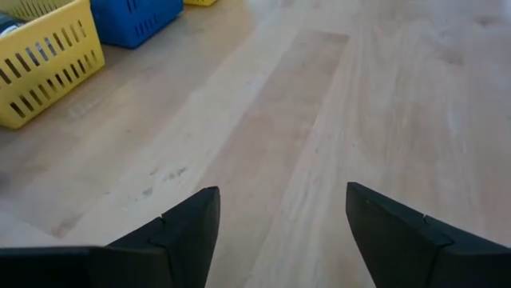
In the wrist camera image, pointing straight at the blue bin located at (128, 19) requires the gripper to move up.
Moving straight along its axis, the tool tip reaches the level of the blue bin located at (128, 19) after 15.4 centimetres.
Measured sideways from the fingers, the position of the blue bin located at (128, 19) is 12.5 centimetres to the left.
